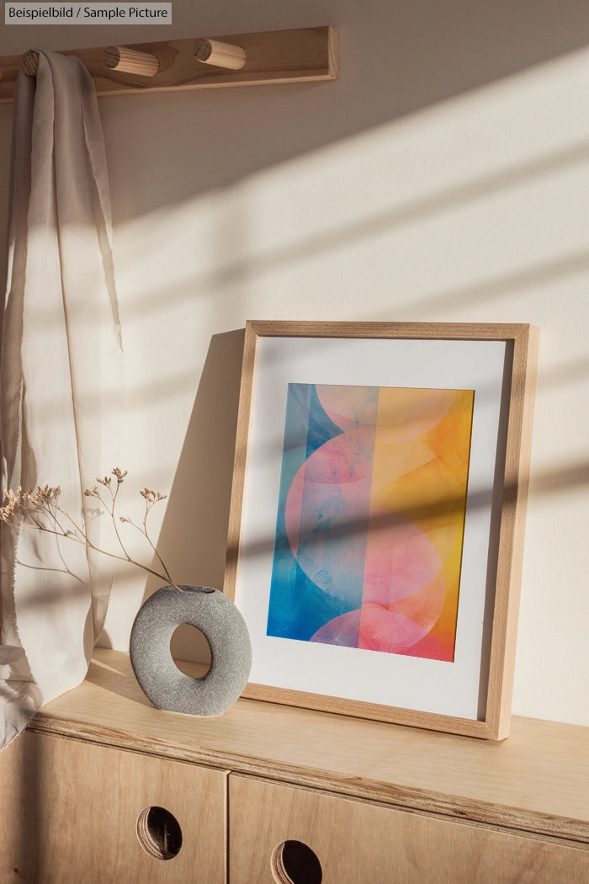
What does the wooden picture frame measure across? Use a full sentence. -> The true width of the wooden picture frame is 0.30 m.
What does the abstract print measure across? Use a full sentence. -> The true width of the abstract print is 0.20 m.
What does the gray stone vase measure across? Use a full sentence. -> The true width of the gray stone vase is 0.14 m.
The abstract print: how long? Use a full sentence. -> Based on the photo, the length of the abstract print is estimated at 0.28 m.
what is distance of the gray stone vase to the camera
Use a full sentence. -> From where the picture was taken, the gray stone vase is about 1.33 m away.
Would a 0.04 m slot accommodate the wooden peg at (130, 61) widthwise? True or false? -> true
